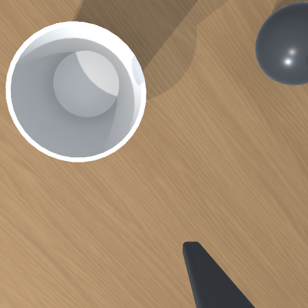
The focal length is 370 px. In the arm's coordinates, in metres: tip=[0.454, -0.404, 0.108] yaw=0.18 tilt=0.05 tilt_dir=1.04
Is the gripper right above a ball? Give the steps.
Ball: at (299, 44)
Where the gripper would land: (100, 135)
Error right in the image ≈ 0.144 m
Error up in the image ≈ 0.074 m
Image right, in the arm's axes = (cos(yaw), sin(yaw)) = (cos(0.18), sin(0.18)) = (0.984, 0.179)
Image up, in the arm's axes = (-sin(yaw), cos(yaw)) = (-0.179, 0.984)
Move = error right * image right + error up * image up = 0.144 * (0.984, 0.179) + 0.074 * (-0.179, 0.984) = (0.128, 0.099) m
New position = tip + move = (0.454, -0.404) + (0.128, 0.099) = (0.582, -0.305) m
Distance to move = sqrt(0.128^2 + 0.099^2) = 0.162 m
Lined up (within 0.02 m)? 0.162 >= 0.02, so no
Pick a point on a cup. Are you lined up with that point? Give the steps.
Cup: at (75, 91)
Where the gripper would land: (100, 135)
Error right in the image ≈ -0.019 m
Error up in the image ≈ 0.039 m
Image right, in the arm's axes = (cos(yaw), sin(yaw)) = (cos(0.18), sin(0.18)) = (0.984, 0.179)
Image up, in the arm's axes = (-sin(yaw), cos(yaw)) = (-0.179, 0.984)
Move = error right * image right + error up * image up = -0.019 * (0.984, 0.179) + 0.039 * (-0.179, 0.984) = (-0.026, 0.035) m
New position = tip + move = (0.454, -0.404) + (-0.026, 0.035) = (0.428, -0.369) m
Distance to move = sqrt((-0.026)^2 + 0.035^2) = 0.044 m
Lined up (within 0.02 m)? 0.044 >= 0.02, so no
